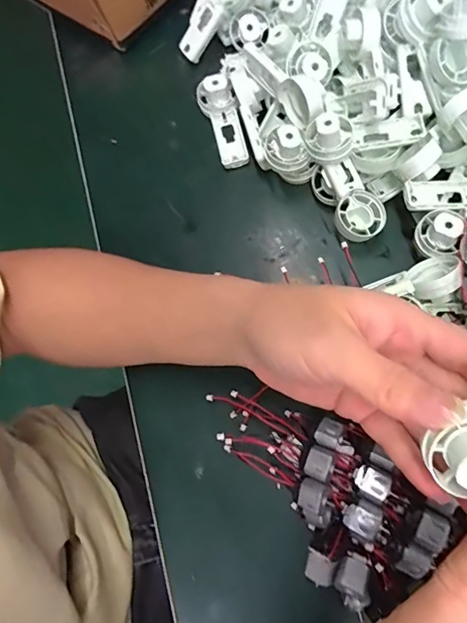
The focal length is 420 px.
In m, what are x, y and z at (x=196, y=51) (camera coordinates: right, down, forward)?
(-0.032, -0.259, 0.417)

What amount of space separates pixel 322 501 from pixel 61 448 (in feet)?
0.988

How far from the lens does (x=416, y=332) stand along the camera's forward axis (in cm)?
18.9

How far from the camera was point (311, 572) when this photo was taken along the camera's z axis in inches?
10.51

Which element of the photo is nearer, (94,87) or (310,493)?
(310,493)

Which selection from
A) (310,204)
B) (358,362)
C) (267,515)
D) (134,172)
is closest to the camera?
(358,362)

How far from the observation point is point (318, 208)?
36.0 cm

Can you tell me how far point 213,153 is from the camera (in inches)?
15.59

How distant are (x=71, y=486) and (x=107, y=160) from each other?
0.308 m

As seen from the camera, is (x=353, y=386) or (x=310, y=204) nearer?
(x=353, y=386)

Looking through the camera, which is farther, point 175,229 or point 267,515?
point 175,229

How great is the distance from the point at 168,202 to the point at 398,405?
0.290m

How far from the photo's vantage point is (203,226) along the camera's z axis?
0.383 meters

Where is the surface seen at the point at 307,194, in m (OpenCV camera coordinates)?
(0.070, -0.106, 0.368)

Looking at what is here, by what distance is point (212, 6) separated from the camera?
0.394 m

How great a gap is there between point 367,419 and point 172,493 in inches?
6.85

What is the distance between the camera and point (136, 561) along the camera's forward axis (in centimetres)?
42.6

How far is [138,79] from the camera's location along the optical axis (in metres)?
0.440

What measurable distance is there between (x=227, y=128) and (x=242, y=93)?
3.6 cm

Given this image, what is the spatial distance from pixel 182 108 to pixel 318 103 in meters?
0.151

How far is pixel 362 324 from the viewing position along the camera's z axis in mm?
194

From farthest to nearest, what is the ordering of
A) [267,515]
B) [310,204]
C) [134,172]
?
[134,172], [310,204], [267,515]

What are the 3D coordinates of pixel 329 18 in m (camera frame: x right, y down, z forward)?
(0.088, -0.262, 0.357)
